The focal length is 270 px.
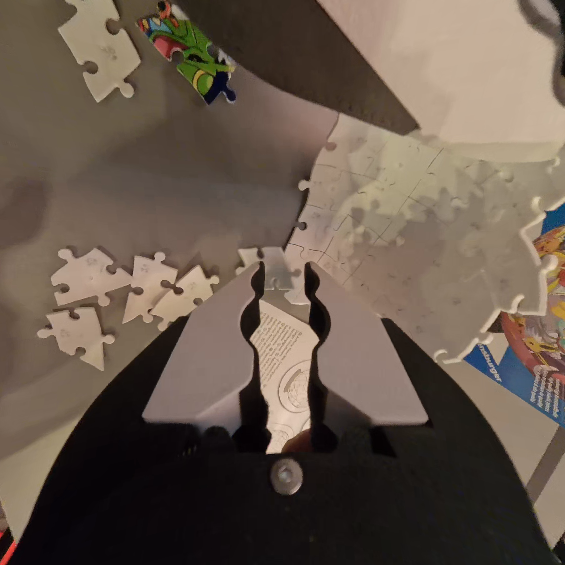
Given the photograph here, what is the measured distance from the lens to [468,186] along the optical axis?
0.412ft

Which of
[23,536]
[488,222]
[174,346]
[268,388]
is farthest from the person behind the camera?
[268,388]

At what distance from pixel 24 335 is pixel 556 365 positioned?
326mm

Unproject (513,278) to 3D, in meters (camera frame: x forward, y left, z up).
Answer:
(0.109, -0.094, 0.002)

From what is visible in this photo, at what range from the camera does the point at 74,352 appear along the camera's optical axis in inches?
6.30

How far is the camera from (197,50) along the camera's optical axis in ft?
0.424

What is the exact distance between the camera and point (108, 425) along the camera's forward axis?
0.060 m

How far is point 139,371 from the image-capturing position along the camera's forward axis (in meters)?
0.073

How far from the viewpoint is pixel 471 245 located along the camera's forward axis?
13.1cm

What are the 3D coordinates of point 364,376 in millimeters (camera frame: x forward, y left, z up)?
(73, -22, -26)

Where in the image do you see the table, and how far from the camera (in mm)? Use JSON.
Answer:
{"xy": [69, 179], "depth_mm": 136}

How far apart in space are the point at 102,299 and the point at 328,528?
160mm

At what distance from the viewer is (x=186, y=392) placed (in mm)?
68

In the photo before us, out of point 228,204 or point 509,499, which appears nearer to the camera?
point 509,499

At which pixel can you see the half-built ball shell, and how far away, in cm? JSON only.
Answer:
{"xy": [415, 231], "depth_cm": 15.3}

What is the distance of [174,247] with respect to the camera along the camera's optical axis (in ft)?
0.517

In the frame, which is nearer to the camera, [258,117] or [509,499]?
[509,499]

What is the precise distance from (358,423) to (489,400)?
0.315m

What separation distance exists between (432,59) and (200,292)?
0.149 metres
